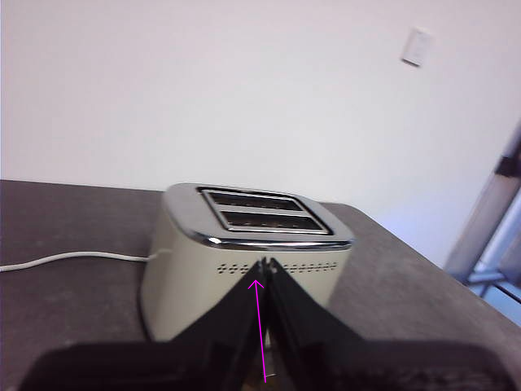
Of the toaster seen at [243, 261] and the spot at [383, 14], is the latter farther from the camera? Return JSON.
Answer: {"result": true}
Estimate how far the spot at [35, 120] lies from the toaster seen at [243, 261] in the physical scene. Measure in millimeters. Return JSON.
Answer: {"result_mm": 548}
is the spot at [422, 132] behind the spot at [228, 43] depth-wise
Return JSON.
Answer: {"result": true}
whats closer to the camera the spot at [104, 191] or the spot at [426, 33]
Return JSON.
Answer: {"result": "spot at [104, 191]"}
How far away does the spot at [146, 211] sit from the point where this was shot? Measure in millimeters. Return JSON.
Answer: {"result_mm": 758}
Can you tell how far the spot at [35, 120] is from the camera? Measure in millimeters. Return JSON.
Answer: {"result_mm": 697}
